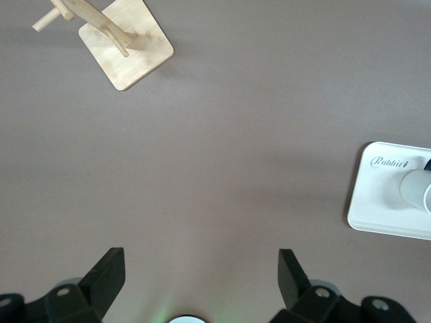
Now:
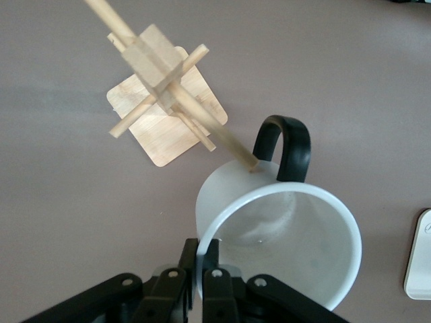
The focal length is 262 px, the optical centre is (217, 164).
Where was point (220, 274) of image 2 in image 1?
on the gripper
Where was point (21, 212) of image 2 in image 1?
[22, 122]
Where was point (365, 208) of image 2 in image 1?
[306, 138]
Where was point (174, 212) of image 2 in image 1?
[132, 130]
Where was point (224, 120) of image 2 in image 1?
[169, 52]
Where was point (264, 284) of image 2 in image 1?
on the gripper
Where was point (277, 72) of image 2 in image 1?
[217, 9]
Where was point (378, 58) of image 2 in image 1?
out of view
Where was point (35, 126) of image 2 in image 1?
[30, 57]
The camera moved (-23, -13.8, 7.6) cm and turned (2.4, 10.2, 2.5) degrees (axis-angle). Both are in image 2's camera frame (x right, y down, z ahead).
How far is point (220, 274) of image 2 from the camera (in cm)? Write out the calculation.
Same point in image 1: it moves with the camera, so can't triangulate
Depth by eye ≈ 11.8 cm
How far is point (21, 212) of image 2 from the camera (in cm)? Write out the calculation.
Same point in image 1: (22, 122)
Lens distortion: small
Corrected for the turn = (22, 122) rotated by (-2.4, -10.2, -2.5) degrees = (-63, 138)
Disparity in x = -63 - 21 = -84 px
Pixels from centre = -63 - 217 = -280 px
Depth = (focal length · move right - pixels from centre · move ahead) / disparity = (262 · (-23) - (-280) · 7.6) / (-84) = (-6026 - (-2128)) / (-84) = -3898 / (-84) = 46.4 cm
